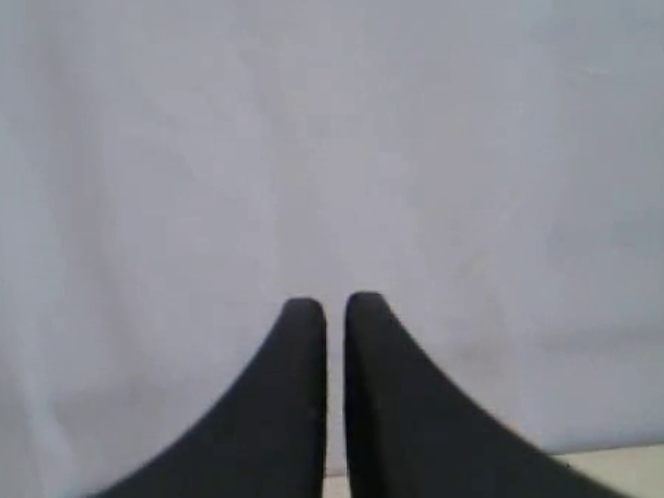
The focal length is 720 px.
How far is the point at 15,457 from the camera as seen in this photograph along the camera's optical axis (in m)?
0.789

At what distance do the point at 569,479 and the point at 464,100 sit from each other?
626 millimetres

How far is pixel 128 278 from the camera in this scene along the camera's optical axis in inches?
28.71

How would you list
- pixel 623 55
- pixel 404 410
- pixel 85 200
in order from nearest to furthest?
pixel 404 410 < pixel 623 55 < pixel 85 200

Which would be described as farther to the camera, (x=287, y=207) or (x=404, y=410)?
(x=287, y=207)

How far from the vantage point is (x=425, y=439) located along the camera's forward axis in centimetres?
7.5

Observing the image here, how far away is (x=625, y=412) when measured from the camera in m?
0.735

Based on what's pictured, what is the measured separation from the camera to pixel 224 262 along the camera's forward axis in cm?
71.9

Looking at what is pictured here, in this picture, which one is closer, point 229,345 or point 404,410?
point 404,410

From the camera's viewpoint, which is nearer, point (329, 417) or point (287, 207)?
point (287, 207)

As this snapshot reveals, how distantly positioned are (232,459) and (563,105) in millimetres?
647

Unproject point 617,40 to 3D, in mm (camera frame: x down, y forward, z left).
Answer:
(-186, 643, -254)

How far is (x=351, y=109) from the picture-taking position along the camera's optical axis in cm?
67.1

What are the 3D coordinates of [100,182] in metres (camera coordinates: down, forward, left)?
(-0.065, 0.704, 0.228)

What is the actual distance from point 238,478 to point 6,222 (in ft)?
2.391

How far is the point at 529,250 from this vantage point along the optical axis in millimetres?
698

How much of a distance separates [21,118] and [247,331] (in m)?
0.306

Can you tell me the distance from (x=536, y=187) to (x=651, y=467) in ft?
0.907

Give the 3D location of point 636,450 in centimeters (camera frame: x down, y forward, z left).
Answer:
(19.2, 73.8, -29.3)

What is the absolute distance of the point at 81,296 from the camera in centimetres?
73.7

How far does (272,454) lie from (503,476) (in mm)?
21

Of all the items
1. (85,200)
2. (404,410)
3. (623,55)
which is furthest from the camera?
(85,200)

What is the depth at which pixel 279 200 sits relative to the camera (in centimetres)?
69.9
